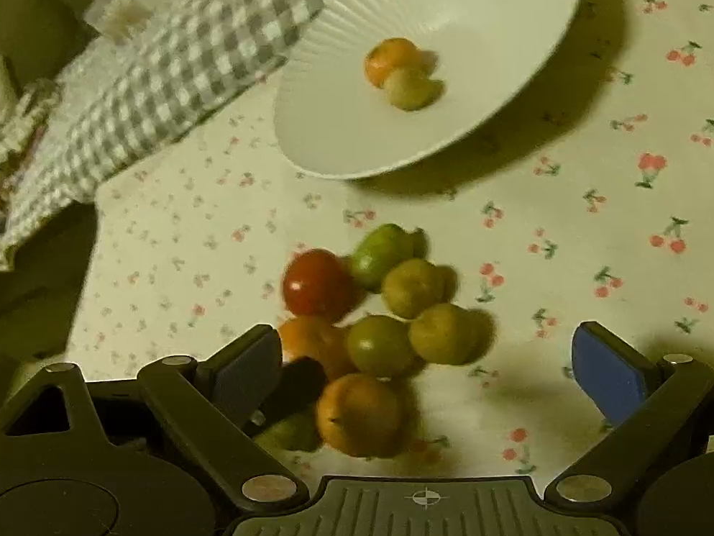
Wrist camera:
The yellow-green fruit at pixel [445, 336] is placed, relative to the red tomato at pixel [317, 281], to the right in this shot.
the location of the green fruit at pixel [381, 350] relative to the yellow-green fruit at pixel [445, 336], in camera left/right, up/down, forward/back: 3 cm left, 1 cm down and 2 cm forward
